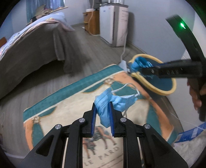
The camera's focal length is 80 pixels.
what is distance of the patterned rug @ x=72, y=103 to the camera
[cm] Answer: about 24.7 centimeters
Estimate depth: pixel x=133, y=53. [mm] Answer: about 882 millimeters
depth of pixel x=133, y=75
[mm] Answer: about 287 millimeters
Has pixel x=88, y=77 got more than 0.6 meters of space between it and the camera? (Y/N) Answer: N
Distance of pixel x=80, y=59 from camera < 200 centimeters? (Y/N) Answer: Y
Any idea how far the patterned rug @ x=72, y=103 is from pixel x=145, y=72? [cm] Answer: about 23.5 centimeters
